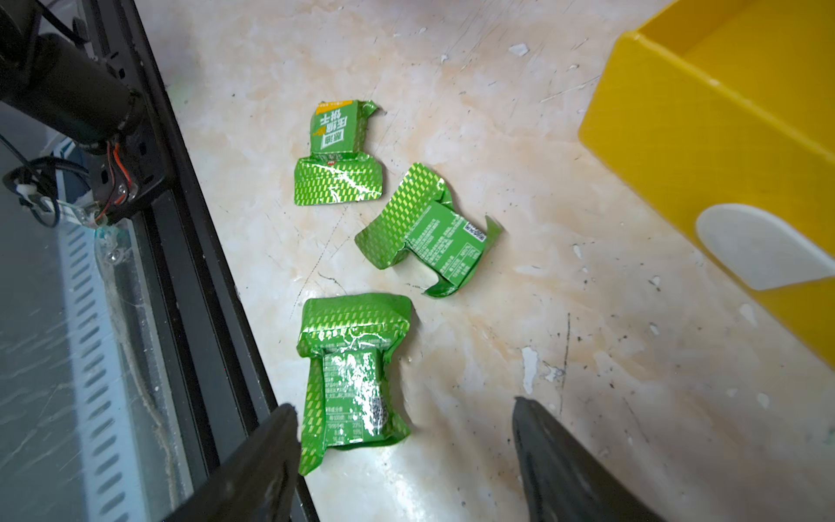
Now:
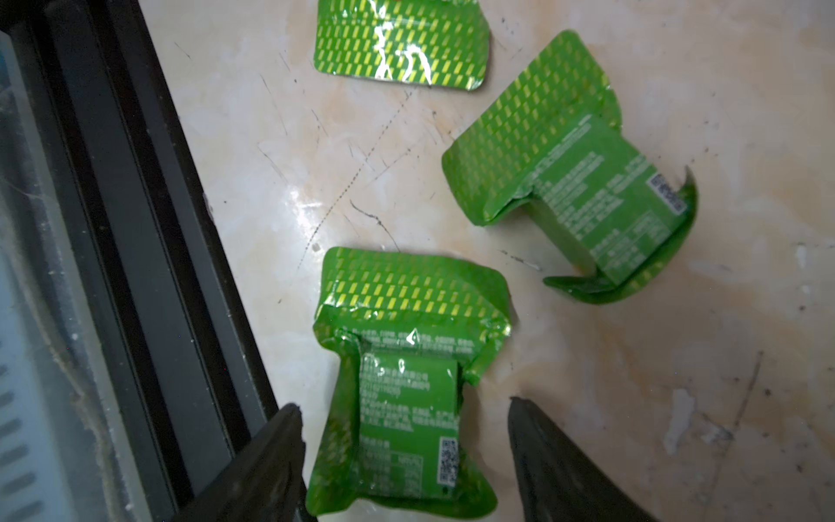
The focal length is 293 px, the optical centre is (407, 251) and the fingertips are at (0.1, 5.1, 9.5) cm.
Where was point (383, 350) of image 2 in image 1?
[338, 353]
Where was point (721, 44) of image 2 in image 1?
[506, 149]
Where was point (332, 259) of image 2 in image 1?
[307, 306]
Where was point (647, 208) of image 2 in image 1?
[466, 241]
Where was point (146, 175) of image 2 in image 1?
[202, 282]
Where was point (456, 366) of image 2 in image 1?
[378, 352]
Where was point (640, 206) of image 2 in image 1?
[462, 241]
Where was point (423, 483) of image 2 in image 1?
[363, 430]
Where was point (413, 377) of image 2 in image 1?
[353, 363]
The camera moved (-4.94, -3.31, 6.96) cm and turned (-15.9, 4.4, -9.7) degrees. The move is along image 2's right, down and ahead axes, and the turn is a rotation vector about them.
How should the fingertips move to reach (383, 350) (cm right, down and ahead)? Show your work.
Same point in image 1: (338, 353)
Lens distortion: small
Corrected for the turn = (338, 353) rotated by (15.9, -4.4, 9.7) degrees = (309, 255)
Parallax in y = 255 - 350 = -95 px
Pixels from centre = 255 - 251 = 4 px
Depth = (focal length * move down - pixels from centre * move ahead) / parallax = (293 * (-3.31) - 4 * 6.96) / (-95) = (-969.83 - 27.84) / (-95) = -997.67 / (-95) = 10.5 cm
Right of the camera: about -0.9 cm
Down from the camera: about 3.3 cm
Offset = (right, down, depth) - fingertips = (-0.9, 3.3, 10.5) - (0.1, 5.1, 9.5) = (-1.0, -1.8, 1.0) cm
If I closed now, would that point be between the fingertips? no
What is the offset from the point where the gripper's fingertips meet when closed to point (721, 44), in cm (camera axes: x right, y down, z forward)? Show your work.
Same point in image 1: (506, 149)
Lens distortion: small
Corrected for the turn = (506, 149) rotated by (15.9, -4.4, 9.7) degrees = (518, 70)
Parallax in x = 518 - 721 = -203 px
Pixels from centre = 518 - 407 = 111 px
Depth = (focal length * move right - pixels from centre * move ahead) / parallax = (293 * (-4.94) - 111 * 6.96) / (-203) = (-1447.42 - 772.56) / (-203) = -2219.98 / (-203) = 10.9 cm
Right of the camera: about 11.8 cm
Down from the camera: about -7.2 cm
Offset = (right, down, depth) - fingertips = (11.8, -7.2, 10.9) - (0.1, 5.1, 9.5) = (11.7, -12.3, 1.4) cm
If I closed now, would that point be between the fingertips? no
